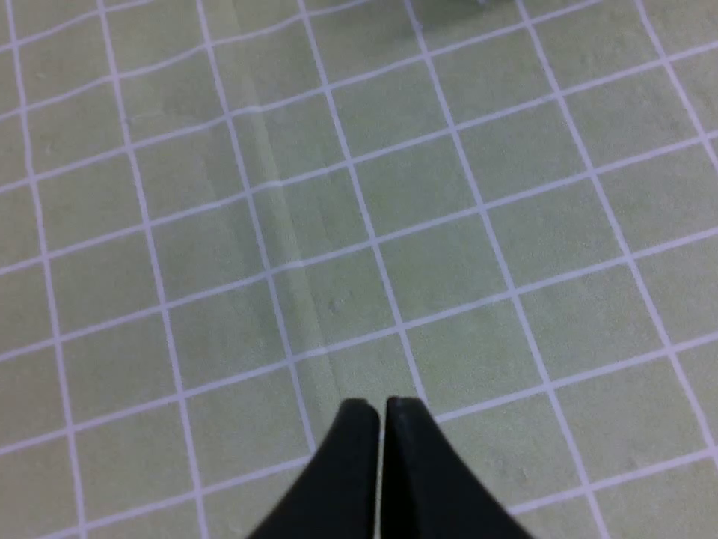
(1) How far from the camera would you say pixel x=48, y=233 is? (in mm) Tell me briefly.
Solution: Relative to the camera, pixel x=48, y=233 sits at a depth of 305 millimeters.
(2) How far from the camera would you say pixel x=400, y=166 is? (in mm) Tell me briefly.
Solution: Relative to the camera, pixel x=400, y=166 sits at a depth of 293 millimeters.
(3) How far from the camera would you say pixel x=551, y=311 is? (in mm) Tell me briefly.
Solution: Relative to the camera, pixel x=551, y=311 sits at a depth of 266 millimeters.
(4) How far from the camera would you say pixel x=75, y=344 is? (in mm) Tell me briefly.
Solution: Relative to the camera, pixel x=75, y=344 sits at a depth of 288 millimeters.
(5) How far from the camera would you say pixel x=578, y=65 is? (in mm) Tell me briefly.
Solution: Relative to the camera, pixel x=578, y=65 sits at a depth of 296 millimeters.
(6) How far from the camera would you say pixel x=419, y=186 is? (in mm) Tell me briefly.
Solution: Relative to the camera, pixel x=419, y=186 sits at a depth of 289 millimeters.
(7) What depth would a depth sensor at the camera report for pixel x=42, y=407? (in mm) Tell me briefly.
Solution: Seen from the camera, pixel x=42, y=407 lies at a depth of 282 millimeters.
